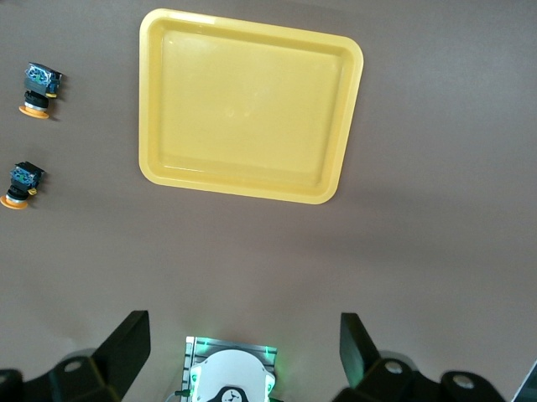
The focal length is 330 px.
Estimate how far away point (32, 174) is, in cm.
54.0
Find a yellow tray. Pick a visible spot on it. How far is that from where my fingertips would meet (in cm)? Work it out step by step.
Where the fingertips would meet: at (249, 320), depth ≈ 16.4 cm
Yellow tray: at (247, 102), depth ≈ 52.9 cm
Forward = object depth - fingertip depth = 52.9 - 16.4 = 36.5 cm
Right of the fingertips ≈ -2.8 cm
Down from the fingertips ≈ -22.3 cm
Straight-line distance = √(forward² + right² + down²) = √(36.5² + (-2.8)² + (-22.3)²) = 42.9 cm
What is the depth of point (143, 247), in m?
0.614
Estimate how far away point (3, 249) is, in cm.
61.4
